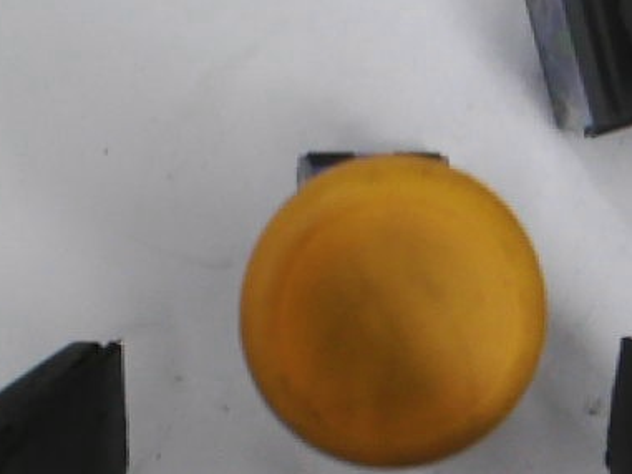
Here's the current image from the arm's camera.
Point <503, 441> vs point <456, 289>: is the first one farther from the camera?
yes
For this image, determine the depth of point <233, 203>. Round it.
~17 cm
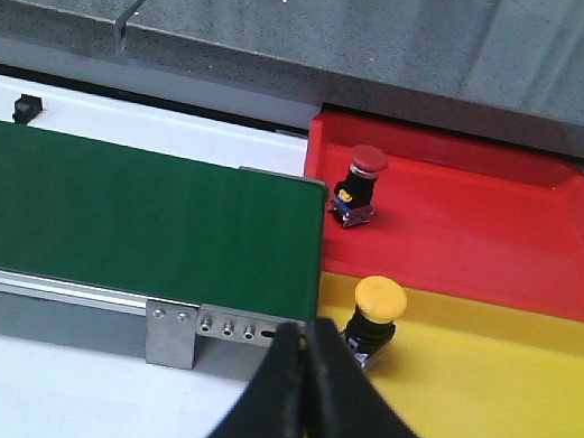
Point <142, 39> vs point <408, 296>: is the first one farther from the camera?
yes
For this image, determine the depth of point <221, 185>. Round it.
~45 cm
